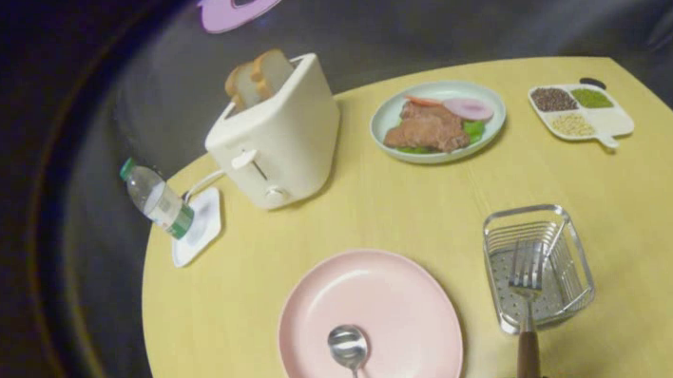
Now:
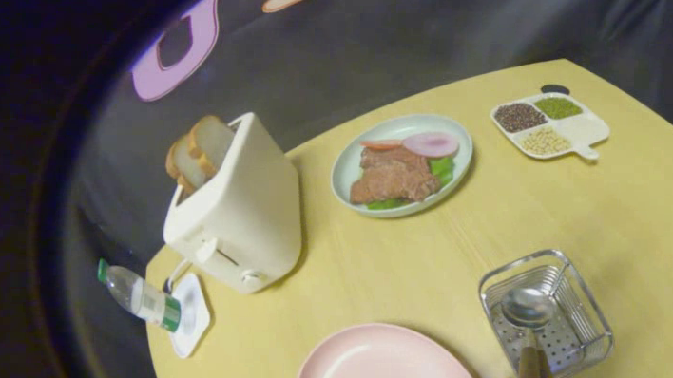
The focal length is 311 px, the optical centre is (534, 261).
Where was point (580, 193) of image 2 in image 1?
[594, 174]
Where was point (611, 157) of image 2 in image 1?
[630, 150]
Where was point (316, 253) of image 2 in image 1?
[340, 183]
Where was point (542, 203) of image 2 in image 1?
[557, 177]
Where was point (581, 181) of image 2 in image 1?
[597, 166]
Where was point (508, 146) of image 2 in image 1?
[537, 123]
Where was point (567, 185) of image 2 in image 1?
[584, 166]
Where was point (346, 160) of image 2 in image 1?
[388, 108]
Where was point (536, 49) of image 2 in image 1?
[583, 44]
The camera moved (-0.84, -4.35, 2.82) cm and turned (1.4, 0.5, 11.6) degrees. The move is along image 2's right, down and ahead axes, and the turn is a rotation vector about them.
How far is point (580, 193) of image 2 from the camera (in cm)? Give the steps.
In image 1: (594, 174)
Lens distortion: too large to triangulate
Depth ≈ 41.9 cm
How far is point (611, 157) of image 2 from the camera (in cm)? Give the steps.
In image 1: (630, 150)
Lens distortion: too large to triangulate
Depth ≈ 46.5 cm
